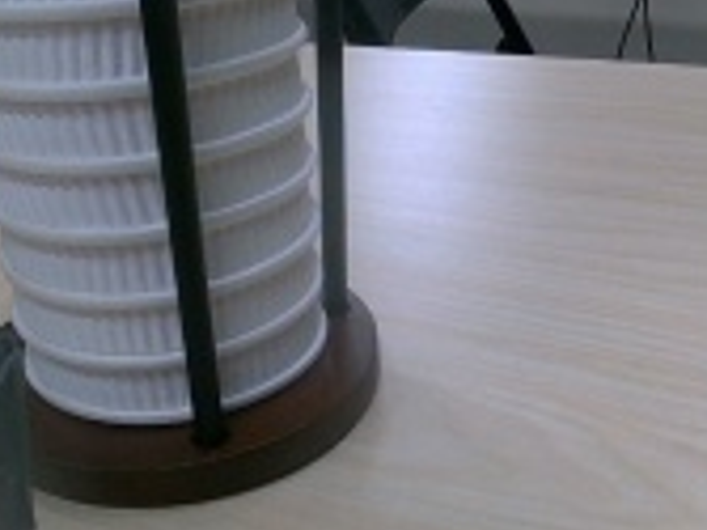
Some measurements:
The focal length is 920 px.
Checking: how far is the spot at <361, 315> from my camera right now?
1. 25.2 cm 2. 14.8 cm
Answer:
1. 25.2 cm
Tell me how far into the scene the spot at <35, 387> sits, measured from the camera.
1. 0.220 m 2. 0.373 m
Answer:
1. 0.220 m
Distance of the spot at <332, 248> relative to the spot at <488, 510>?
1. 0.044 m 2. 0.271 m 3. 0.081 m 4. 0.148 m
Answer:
3. 0.081 m
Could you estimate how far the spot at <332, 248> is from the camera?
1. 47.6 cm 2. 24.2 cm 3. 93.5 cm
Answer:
2. 24.2 cm
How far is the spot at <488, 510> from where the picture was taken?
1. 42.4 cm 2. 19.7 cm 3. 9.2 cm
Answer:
2. 19.7 cm
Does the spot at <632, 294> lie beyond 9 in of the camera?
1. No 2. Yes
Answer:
2. Yes
